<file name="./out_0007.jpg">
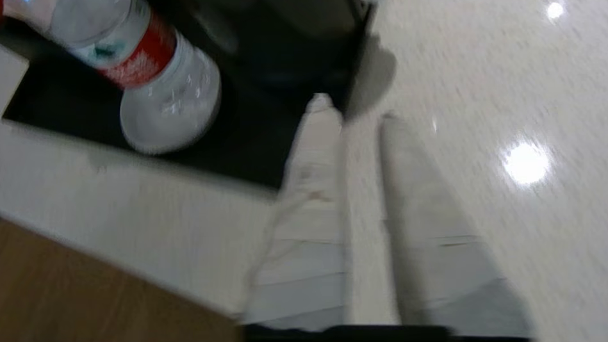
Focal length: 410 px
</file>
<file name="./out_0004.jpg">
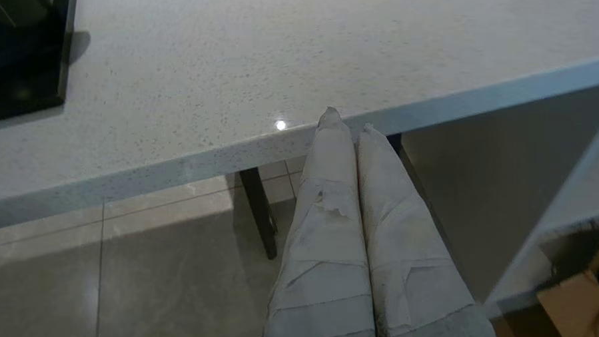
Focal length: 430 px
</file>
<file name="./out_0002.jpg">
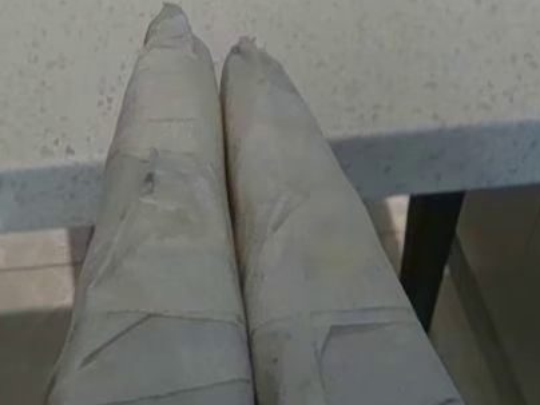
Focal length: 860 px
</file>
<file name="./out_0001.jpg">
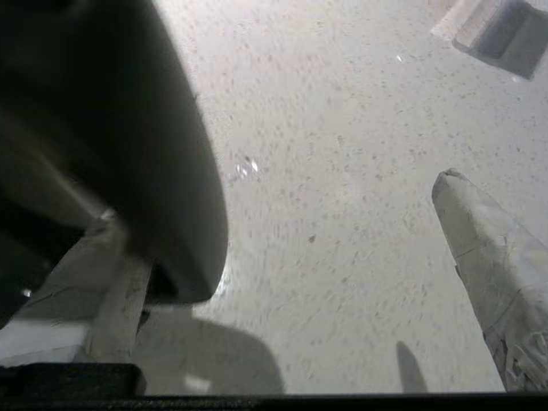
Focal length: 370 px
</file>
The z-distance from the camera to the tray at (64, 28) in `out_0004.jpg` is 47.9 cm.
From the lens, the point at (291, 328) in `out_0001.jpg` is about 21.5 cm away.
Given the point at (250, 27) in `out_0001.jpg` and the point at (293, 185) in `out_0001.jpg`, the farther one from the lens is the point at (250, 27) in `out_0001.jpg`.
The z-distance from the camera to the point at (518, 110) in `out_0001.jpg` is 29.7 cm.
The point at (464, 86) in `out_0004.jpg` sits 39.9 cm from the camera.
